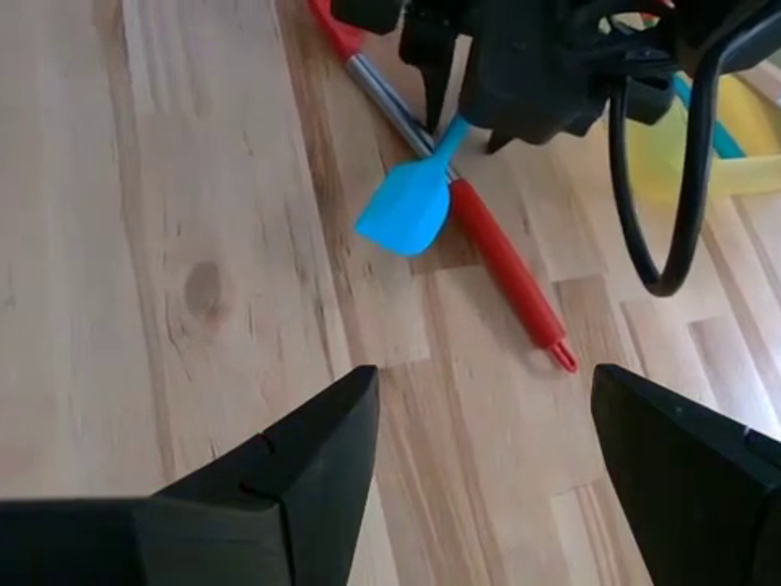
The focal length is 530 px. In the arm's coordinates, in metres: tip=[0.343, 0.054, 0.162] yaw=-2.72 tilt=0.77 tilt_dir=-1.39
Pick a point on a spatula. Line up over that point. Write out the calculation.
Spatula: at (401, 207)
Where the gripper would land: (387, 455)
Error right in the image ≈ -0.003 m
Error up in the image ≈ 0.122 m
Image right, in the arm's axes = (cos(yaw), sin(yaw)) = (cos(-2.72), sin(-2.72)) = (-0.912, -0.409)
Image up, in the arm's axes = (-sin(yaw), cos(yaw)) = (0.409, -0.912)
Move = error right × image right + error up × image up = -0.003 × (-0.912, -0.409) + 0.122 × (0.409, -0.912) = (0.053, -0.110) m
Goal = tip + move = (0.343, 0.054) + (0.053, -0.110) = (0.396, -0.056) m
Distance to move = √(0.053² + (-0.110)²) = 0.122 m
Already lined up (within 0.02 m)? 0.122 ≥ 0.02, so no
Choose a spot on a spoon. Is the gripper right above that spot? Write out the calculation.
Spoon: at (501, 259)
Where the gripper would land: (387, 455)
Error right in the image ≈ 0.060 m
Error up in the image ≈ 0.110 m
Image right, in the arm's axes = (cos(yaw), sin(yaw)) = (cos(-2.72), sin(-2.72)) = (-0.912, -0.409)
Image up, in the arm's axes = (-sin(yaw), cos(yaw)) = (0.409, -0.912)
Move = error right × image right + error up × image up = 0.060 × (-0.912, -0.409) + 0.110 × (0.409, -0.912) = (-0.010, -0.125) m
Goal = tip + move = (0.343, 0.054) + (-0.010, -0.125) = (0.333, -0.071) m
Distance to move = √((-0.010)² + (-0.125)²) = 0.125 m
Lined up (within 0.02 m)? 0.125 ≥ 0.02, so no
